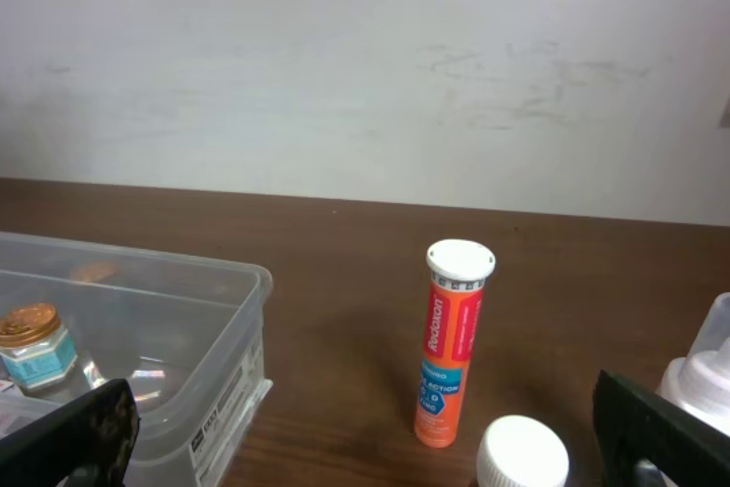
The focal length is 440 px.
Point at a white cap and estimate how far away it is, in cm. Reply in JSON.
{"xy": [521, 452], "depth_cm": 15.1}
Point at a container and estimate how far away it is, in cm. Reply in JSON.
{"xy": [461, 261], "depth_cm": 22.0}
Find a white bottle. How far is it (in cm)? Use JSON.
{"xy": [719, 383], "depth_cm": 18.1}
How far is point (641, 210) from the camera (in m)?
0.562
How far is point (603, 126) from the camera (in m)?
0.522
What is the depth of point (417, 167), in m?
0.585
